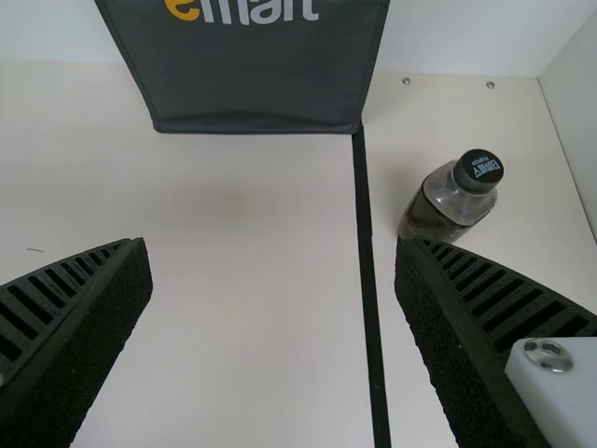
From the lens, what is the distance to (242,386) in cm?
39.2

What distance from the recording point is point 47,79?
1.832 ft

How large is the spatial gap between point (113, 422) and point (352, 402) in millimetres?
248

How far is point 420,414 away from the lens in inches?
15.29

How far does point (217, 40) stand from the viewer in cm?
38.3

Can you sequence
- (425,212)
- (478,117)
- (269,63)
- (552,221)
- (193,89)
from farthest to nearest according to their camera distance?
(478,117)
(552,221)
(193,89)
(269,63)
(425,212)

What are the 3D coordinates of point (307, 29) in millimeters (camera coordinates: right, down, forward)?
(8, -200, 375)

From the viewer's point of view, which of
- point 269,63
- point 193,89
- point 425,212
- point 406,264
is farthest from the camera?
point 193,89

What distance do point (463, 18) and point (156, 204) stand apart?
49.8 centimetres

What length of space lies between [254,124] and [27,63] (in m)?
0.38

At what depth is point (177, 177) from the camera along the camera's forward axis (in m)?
0.50

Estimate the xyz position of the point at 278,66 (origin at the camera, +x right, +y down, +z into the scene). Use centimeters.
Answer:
(-2.4, -18.0, 41.9)

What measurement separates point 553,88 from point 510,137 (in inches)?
4.54

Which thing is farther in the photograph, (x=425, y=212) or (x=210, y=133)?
(x=210, y=133)

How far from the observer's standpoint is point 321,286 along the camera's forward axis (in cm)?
44.3

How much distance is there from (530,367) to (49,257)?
0.52 meters

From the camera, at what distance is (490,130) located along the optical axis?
55.7 cm

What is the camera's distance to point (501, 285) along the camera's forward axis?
8.5 cm

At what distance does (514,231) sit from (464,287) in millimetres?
467

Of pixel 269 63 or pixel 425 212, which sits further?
pixel 269 63

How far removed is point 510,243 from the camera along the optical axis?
479 millimetres

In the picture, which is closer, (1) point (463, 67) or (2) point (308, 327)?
(2) point (308, 327)

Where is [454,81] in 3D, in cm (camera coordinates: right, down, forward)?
(25.5, -23.3, 59.6)
